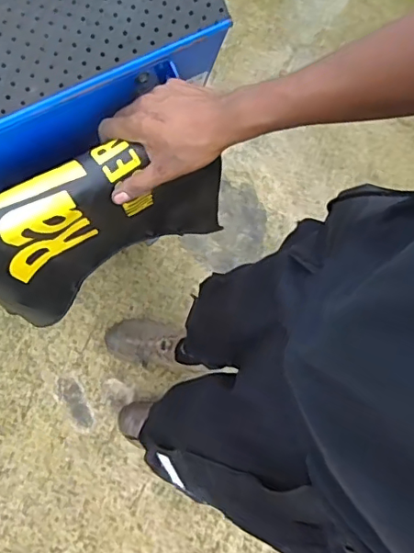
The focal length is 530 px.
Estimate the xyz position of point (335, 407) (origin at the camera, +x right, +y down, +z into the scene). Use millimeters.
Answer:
(80, 82, 394)

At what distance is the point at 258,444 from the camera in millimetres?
568

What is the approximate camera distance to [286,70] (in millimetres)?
1678

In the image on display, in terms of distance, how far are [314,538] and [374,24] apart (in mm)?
1730

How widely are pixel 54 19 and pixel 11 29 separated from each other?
0.047 m

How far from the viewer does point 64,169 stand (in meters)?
0.515

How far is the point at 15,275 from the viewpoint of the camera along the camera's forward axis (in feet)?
1.986

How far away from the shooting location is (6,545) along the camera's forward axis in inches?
52.82

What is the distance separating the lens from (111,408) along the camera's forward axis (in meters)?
1.409

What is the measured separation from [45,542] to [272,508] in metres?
1.022

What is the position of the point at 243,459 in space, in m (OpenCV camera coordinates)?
(0.029, 0.181, 0.596)

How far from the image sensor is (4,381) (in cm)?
137.1

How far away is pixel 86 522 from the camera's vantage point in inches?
54.73

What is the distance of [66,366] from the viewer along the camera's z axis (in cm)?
139.2

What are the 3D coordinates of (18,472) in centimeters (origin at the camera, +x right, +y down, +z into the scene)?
(-48.7, 48.3, 136.5)
